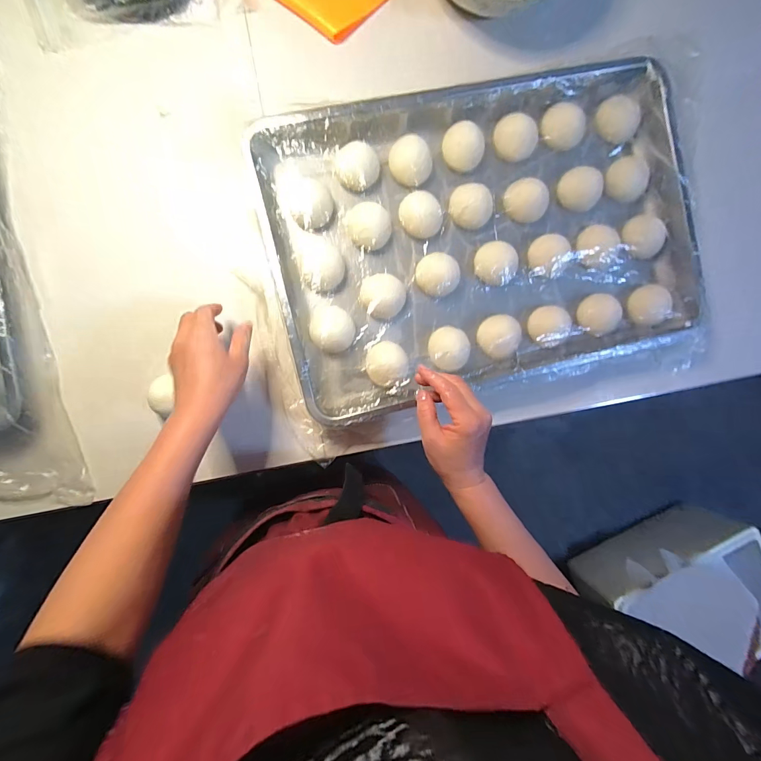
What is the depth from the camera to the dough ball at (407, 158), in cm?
49.6
